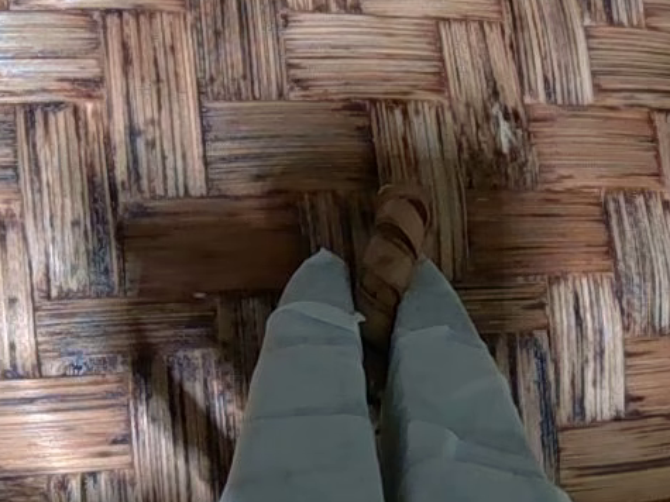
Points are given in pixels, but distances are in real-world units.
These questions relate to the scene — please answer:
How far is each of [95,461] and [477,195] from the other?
71 millimetres

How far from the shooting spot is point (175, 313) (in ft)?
0.43

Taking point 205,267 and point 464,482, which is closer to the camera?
point 464,482

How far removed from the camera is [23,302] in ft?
0.41

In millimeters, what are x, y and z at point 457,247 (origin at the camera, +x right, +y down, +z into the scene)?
(19, 0, 144)

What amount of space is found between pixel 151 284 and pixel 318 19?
0.05 meters

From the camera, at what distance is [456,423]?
0.10 metres

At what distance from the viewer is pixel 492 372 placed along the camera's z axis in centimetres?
11.4

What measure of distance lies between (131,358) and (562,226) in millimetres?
72

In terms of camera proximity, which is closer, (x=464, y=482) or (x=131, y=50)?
(x=464, y=482)

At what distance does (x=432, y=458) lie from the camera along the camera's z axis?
0.10m

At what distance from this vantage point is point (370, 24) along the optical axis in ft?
0.48

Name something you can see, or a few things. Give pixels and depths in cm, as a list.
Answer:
- small twisted knot (397, 227): 13.7 cm

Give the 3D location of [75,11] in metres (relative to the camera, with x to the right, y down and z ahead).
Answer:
(-0.038, -0.035, 0.135)

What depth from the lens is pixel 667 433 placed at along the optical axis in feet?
0.50

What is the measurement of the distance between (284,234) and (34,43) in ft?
0.15

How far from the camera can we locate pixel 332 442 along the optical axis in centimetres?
9.8
